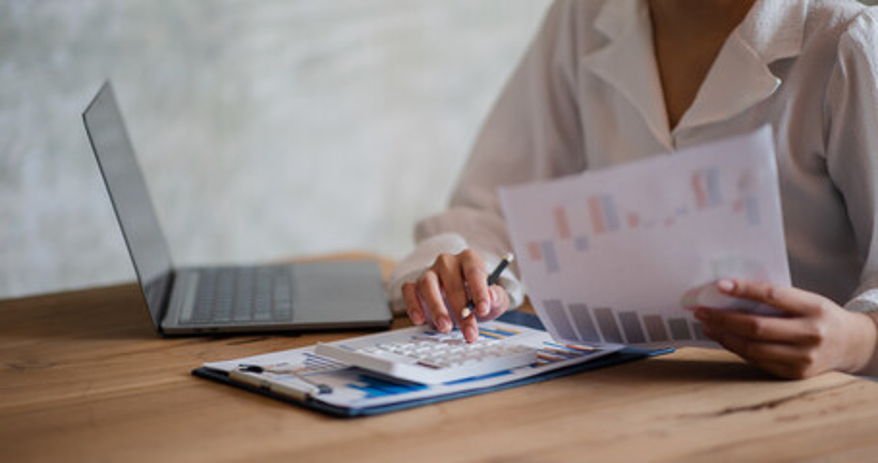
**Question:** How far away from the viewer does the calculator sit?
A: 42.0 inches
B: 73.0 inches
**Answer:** A

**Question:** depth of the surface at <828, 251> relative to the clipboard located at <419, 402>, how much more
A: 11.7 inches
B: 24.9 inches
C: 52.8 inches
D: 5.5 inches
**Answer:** A

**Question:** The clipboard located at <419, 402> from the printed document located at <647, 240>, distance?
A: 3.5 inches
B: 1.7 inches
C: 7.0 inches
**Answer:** C

